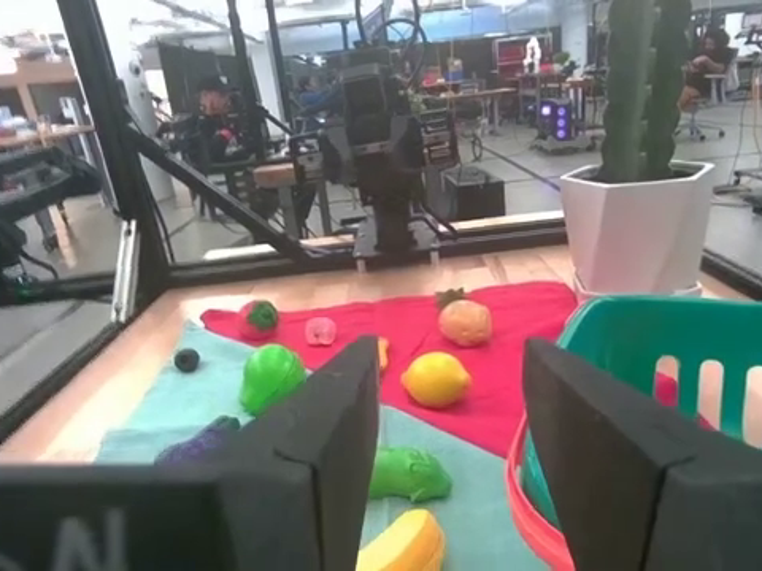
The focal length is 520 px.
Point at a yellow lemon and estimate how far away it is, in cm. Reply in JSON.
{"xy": [434, 379], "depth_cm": 40.4}
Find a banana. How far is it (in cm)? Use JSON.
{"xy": [405, 548], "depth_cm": 26.1}
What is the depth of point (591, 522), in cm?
8.0
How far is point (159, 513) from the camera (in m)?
0.035
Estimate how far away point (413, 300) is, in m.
0.619
